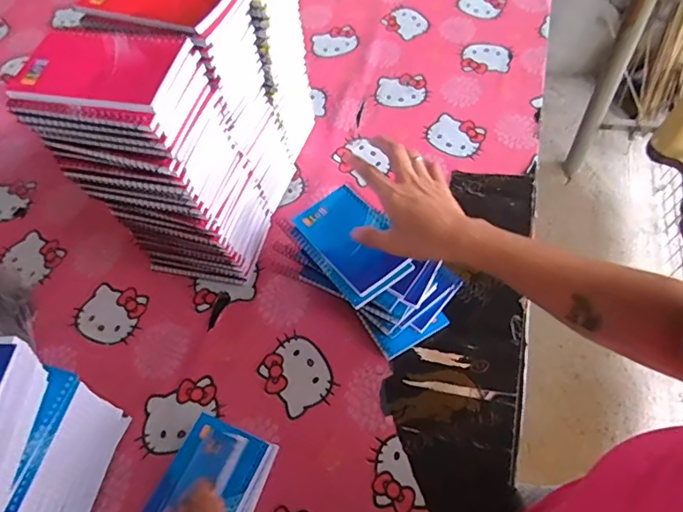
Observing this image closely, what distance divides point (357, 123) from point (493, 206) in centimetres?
24.7

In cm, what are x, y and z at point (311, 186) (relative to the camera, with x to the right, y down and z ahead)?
(-4.1, -9.8, 70.7)

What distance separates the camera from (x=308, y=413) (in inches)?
21.52

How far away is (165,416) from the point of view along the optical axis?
1.838ft

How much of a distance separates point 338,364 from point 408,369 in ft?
0.26

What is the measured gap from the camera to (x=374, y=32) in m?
0.87

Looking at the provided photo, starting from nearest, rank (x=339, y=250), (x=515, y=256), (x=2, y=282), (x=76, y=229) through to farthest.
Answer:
(x=515, y=256), (x=339, y=250), (x=2, y=282), (x=76, y=229)

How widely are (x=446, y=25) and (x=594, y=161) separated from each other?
1.29 m

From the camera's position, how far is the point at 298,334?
59.4 centimetres

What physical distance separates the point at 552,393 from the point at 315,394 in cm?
110.5

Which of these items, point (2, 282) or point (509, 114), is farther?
point (509, 114)

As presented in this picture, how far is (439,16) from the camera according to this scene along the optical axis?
0.88m

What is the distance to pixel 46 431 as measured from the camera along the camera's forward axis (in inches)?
18.00

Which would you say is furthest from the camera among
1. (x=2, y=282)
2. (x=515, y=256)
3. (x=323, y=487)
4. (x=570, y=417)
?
(x=570, y=417)

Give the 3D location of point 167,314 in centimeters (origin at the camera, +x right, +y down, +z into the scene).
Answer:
(-21.2, 7.1, 62.6)

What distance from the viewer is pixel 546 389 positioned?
143.0 cm

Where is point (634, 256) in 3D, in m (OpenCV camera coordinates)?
(1.013, 0.003, 1.678)

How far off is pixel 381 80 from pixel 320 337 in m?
0.45

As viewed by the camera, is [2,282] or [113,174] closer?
[113,174]

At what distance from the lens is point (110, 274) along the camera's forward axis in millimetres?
662

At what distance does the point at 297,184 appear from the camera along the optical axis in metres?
0.71

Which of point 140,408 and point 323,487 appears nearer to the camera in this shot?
point 323,487

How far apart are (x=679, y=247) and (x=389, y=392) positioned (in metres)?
1.49
